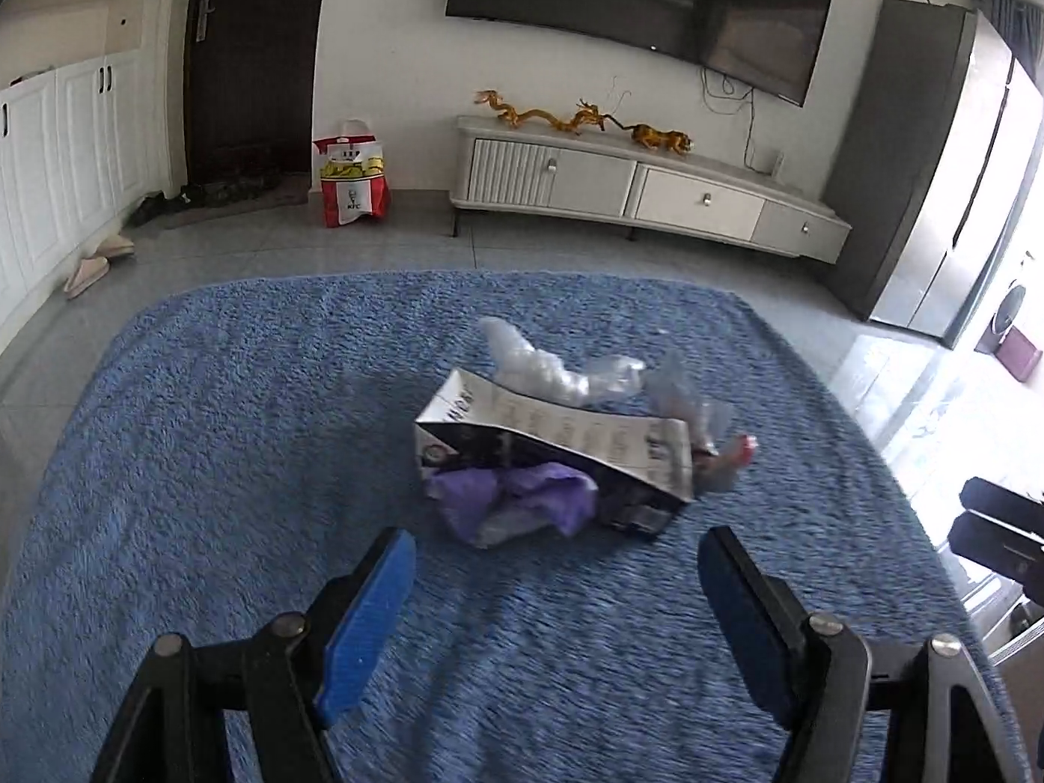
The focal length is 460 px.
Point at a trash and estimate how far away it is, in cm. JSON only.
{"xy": [527, 371], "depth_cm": 25.8}
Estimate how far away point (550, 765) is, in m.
0.14
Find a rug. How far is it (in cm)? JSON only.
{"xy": [557, 713], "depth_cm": 15.5}
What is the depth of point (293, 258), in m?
1.28
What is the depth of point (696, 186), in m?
1.55
